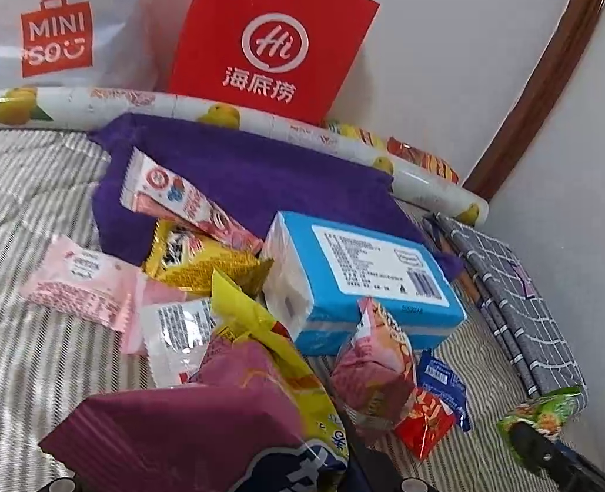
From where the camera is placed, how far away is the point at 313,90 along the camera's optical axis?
48.2 cm

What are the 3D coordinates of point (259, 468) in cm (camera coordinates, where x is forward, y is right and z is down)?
(7.0, -0.8, 5.0)

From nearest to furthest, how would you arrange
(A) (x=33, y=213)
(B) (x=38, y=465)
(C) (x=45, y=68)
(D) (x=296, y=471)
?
(D) (x=296, y=471) < (B) (x=38, y=465) < (A) (x=33, y=213) < (C) (x=45, y=68)

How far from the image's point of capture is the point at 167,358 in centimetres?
16.6

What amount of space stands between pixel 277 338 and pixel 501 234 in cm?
82.3

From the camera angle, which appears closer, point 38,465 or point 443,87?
point 38,465

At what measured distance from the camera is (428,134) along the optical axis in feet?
2.375

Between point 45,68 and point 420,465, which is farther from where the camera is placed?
point 45,68

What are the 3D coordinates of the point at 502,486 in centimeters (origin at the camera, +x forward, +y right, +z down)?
(23.1, 19.1, 19.1)

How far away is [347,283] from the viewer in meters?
0.228

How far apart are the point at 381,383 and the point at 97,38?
44.2 cm

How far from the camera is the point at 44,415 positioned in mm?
131

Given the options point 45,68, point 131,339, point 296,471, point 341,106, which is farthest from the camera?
point 341,106

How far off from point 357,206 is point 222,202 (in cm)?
19.1

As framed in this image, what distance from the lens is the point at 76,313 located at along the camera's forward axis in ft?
0.593

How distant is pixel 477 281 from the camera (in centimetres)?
45.2

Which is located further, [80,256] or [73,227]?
[73,227]

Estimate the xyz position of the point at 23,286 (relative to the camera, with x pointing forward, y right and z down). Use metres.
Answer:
(0.184, -0.180, 0.017)

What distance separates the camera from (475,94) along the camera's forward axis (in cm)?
67.4

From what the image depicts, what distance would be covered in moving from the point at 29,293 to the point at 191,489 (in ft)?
0.619

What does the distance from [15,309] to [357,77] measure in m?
0.620

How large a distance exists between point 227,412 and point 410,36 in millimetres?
692

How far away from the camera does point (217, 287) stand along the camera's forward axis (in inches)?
4.55
